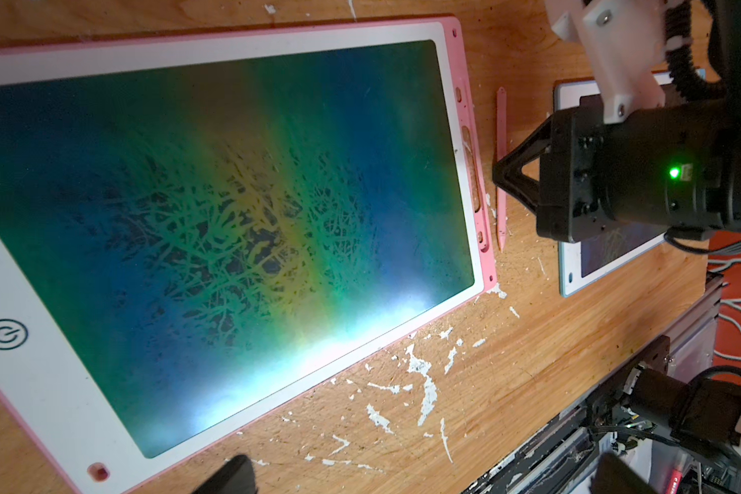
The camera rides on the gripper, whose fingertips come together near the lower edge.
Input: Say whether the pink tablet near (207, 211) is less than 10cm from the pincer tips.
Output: No
